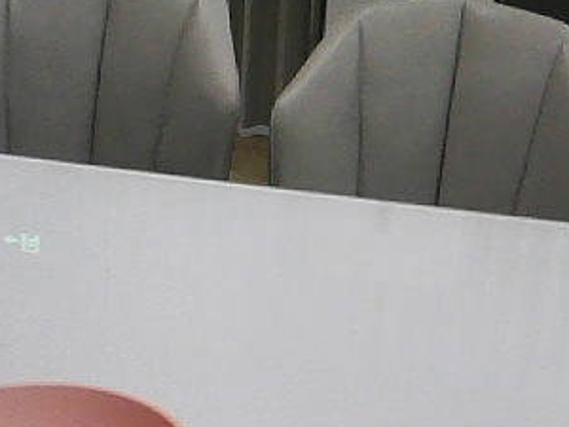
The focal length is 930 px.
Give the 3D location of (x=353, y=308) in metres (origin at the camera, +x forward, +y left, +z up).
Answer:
(0.664, -0.050, -0.068)

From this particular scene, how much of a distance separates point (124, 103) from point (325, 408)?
3.250 ft

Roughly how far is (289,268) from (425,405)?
217mm

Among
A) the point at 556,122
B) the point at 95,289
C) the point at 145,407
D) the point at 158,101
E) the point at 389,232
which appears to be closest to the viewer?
the point at 145,407

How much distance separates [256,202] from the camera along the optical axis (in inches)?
34.65

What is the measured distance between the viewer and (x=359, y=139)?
1338mm

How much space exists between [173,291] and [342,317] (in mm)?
124

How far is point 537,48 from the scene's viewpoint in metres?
1.296

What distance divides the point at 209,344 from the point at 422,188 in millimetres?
806

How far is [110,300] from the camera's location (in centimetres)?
65.2

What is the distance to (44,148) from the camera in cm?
146.4

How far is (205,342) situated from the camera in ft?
1.963

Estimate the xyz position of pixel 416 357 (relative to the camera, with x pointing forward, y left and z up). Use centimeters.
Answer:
(59.6, -8.5, -9.3)

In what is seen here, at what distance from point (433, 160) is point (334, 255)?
623 millimetres

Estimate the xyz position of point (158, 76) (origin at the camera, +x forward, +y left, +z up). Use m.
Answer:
(1.411, 0.186, 0.202)

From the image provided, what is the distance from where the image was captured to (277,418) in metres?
0.515

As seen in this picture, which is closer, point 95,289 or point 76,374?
point 76,374

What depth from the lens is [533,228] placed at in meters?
0.864

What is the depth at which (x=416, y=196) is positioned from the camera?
1356mm

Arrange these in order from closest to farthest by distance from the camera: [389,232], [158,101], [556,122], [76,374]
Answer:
1. [76,374]
2. [389,232]
3. [556,122]
4. [158,101]

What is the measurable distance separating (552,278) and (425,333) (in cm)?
16.7

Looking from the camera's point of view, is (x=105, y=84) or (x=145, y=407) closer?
(x=145, y=407)

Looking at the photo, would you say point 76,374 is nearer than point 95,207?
Yes
